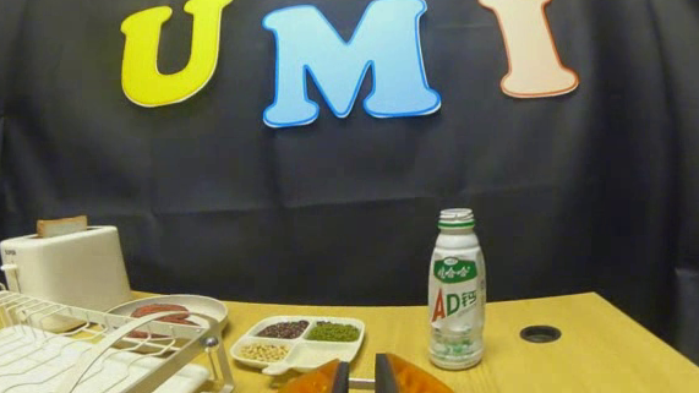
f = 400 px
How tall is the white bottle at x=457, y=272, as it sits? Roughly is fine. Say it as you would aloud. One hundred ninety millimetres.
